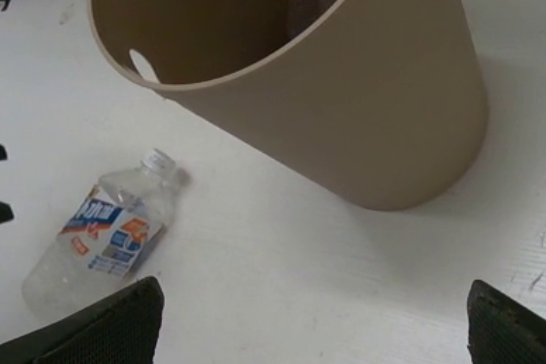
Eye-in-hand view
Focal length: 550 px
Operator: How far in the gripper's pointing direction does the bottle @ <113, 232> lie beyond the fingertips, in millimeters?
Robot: 242 millimetres
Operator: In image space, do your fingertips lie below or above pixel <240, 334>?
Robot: above
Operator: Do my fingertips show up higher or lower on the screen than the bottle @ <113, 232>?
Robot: lower
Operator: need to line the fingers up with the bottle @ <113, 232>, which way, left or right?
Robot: left
